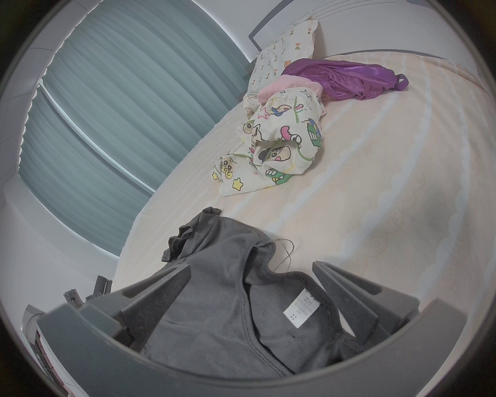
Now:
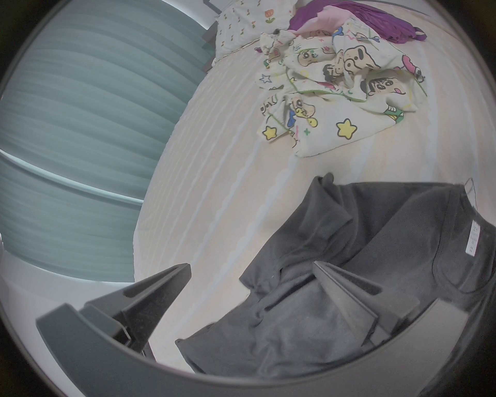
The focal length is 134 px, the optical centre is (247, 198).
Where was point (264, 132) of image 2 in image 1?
[212, 175]
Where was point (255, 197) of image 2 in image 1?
[196, 212]
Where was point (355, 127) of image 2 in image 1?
[242, 184]
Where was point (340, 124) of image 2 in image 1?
[235, 180]
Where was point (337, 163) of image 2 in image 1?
[230, 204]
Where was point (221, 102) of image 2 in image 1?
[223, 138]
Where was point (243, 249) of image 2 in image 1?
hidden
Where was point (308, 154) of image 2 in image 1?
[222, 195]
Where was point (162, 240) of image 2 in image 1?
[151, 224]
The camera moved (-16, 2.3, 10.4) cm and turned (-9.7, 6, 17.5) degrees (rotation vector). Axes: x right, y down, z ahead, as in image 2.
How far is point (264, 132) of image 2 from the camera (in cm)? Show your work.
Same point in image 1: (212, 175)
Lens distortion: small
With the camera's turn undone = (212, 175) rotated by (9.7, -6, -17.5) degrees = (186, 165)
Parallax in x = 186 − 264 = -78 px
Pixels from centre = 186 − 247 = -61 px
Depth = (focal length × move right − pixels from centre × move ahead) / parallax = (134 × (-16) − (-61) × 10.4) / (-78) = (-2144 − (-634.4)) / (-78) = -1509.6 / (-78) = 19.4 cm
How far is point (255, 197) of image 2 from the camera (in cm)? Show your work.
Same point in image 1: (196, 212)
Lens distortion: small
With the camera's turn undone = (196, 212) rotated by (9.7, -6, -17.5) degrees = (184, 207)
Parallax in x = 184 − 255 = -71 px
Pixels from centre = 184 − 247 = -63 px
Depth = (focal length × move right − pixels from centre × move ahead) / parallax = (134 × (-16) − (-63) × 10.4) / (-71) = (-2144 − (-655.2)) / (-71) = -1488.8 / (-71) = 21.0 cm
